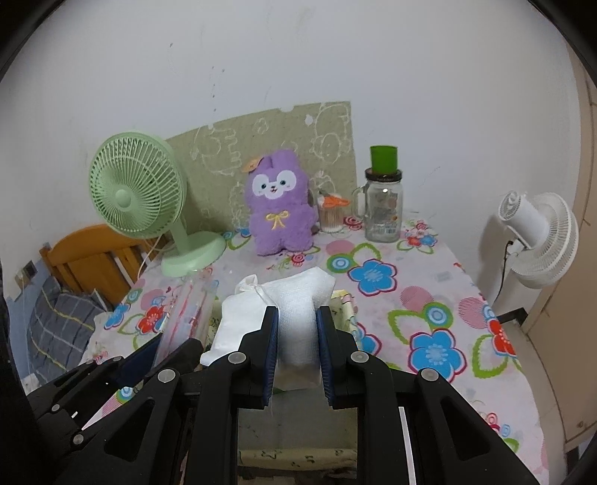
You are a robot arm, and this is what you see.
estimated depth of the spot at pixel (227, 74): 38.3 cm
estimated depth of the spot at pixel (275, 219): 44.3 cm
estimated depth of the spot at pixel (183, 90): 39.6 cm
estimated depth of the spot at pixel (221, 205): 57.2 cm
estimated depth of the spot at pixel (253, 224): 46.4 cm
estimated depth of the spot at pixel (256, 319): 13.2 cm
